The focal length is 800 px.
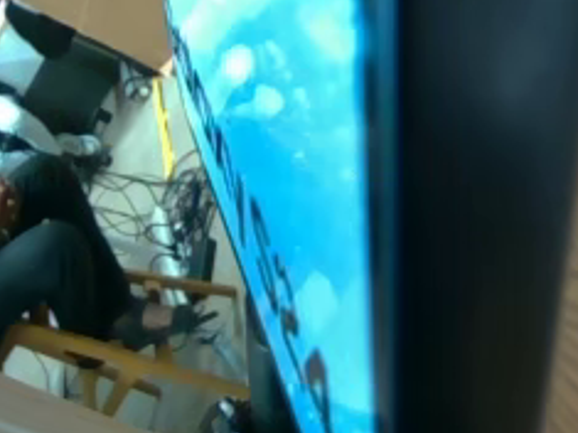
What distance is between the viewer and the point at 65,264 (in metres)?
1.781

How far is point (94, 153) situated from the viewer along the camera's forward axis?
3352 mm

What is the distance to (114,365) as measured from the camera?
6.365ft

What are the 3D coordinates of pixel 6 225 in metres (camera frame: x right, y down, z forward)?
(-0.652, 0.017, 1.862)

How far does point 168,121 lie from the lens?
10.610ft

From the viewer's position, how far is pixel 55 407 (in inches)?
15.02

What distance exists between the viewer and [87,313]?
1.881 meters

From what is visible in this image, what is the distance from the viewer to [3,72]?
3.515 m

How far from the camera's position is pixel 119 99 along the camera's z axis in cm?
360.9

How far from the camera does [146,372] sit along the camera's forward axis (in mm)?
1935
